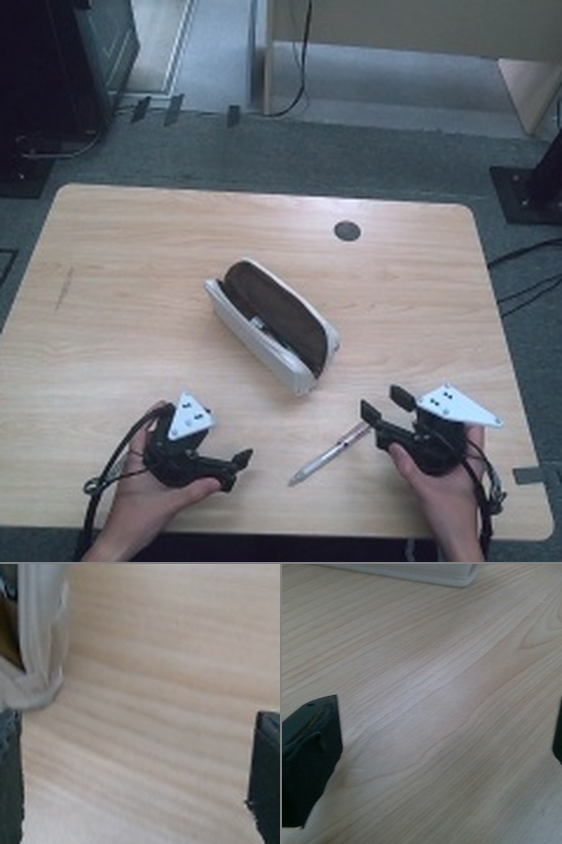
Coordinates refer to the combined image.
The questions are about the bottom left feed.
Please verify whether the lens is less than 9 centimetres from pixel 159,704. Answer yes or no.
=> no
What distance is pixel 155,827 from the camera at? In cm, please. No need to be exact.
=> 16
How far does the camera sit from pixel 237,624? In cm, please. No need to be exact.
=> 22
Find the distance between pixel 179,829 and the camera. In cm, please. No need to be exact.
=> 16
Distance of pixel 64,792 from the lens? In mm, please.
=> 170
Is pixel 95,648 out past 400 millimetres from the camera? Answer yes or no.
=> no
